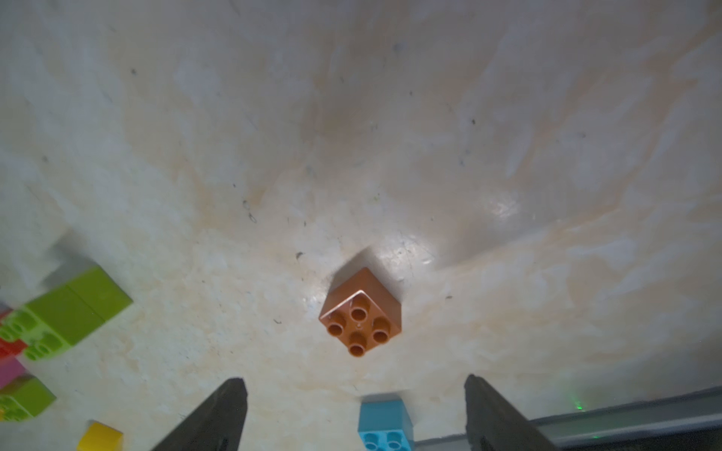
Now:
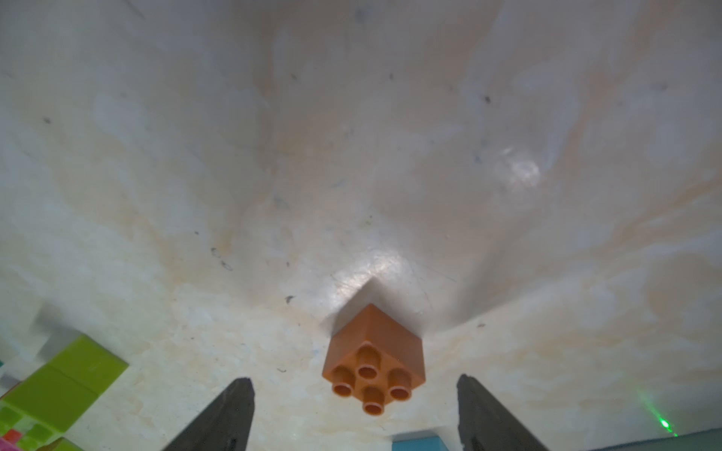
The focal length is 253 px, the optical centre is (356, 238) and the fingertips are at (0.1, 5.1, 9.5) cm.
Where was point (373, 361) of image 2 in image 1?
[364, 307]
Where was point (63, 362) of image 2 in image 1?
[78, 286]
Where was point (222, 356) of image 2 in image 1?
[226, 302]
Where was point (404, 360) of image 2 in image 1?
[387, 313]
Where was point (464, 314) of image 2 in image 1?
[437, 286]
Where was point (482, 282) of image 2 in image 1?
[454, 260]
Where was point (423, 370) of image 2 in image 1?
[400, 326]
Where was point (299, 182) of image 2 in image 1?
[328, 158]
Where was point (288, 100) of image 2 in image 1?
[333, 94]
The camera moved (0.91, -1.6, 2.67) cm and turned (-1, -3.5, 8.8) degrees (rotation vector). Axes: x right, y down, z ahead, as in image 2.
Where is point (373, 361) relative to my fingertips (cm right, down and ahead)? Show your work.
In image 1: (364, 307)
Lens distortion: small
Without the rotation = (364, 307) rotated by (1, 3.5, -8.8) degrees = (390, 299)
Shift in y = 299 − 361 = -62 px
Pixels from centre = 299 − 238 = 61 px
Depth = (focal length × move down − pixels from centre × move ahead) / shift = (253 × (-1.6) − 61 × 2.67) / (-62) = (-404.8 − 162.87) / (-62) = -567.67 / (-62) = 9.2 cm
Right of the camera ≈ 0.6 cm
Down from the camera ≈ 4.1 cm
From the fingertips = (right, down, depth) − fingertips = (0.6, 4.1, 9.2) − (0.1, 5.1, 9.5) = (0.5, -1.0, -0.3) cm
Is that point where the fingertips would close? maybe
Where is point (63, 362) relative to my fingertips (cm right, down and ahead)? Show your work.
In image 1: (78, 286)
Lens distortion: small
Without the rotation = (78, 286) rotated by (1, 3.5, -8.8) degrees = (120, 317)
Shift in x = 120 − 63 = 57 px
Pixels from centre = 120 − 356 = -236 px
Depth = (focal length × move right − pixels from centre × move ahead) / shift = (253 × 0.91 − (-236) × 2.67) / 57 = (230.23 − (-630.12)) / 57 = 860.35 / 57 = 15.1 cm
Right of the camera ≈ -17.6 cm
Down from the camera ≈ 6.9 cm
From the fingertips = (right, down, depth) − fingertips = (-17.6, 6.9, 15.1) − (0.1, 5.1, 9.5) = (-17.7, 1.8, 5.6) cm
Is that point where the fingertips would close? no
